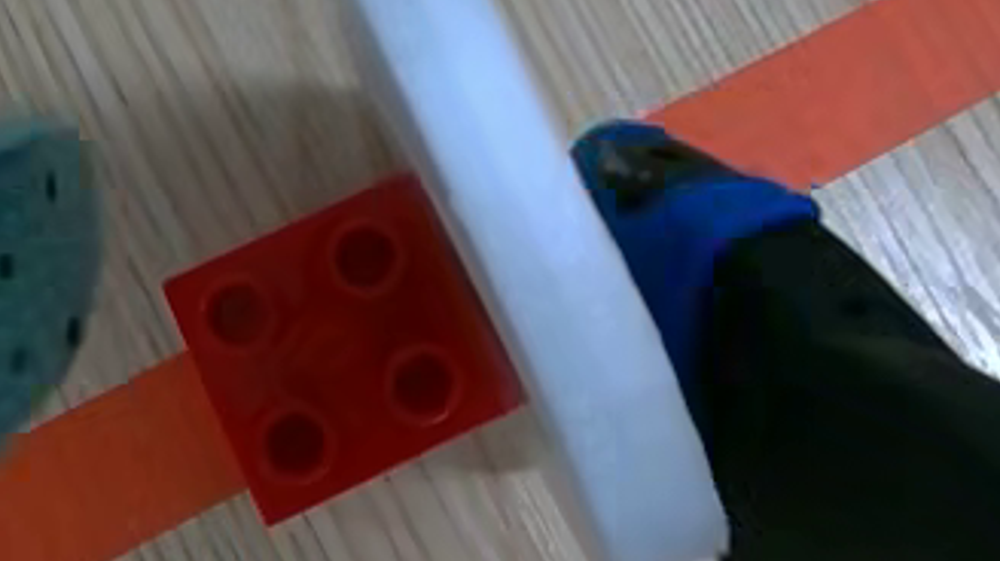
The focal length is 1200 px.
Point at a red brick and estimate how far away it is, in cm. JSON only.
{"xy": [330, 367], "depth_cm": 14.3}
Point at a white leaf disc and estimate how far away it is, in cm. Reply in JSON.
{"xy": [498, 202], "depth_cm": 8.4}
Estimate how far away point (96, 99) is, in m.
0.167
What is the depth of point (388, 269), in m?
0.144
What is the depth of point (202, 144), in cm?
16.7
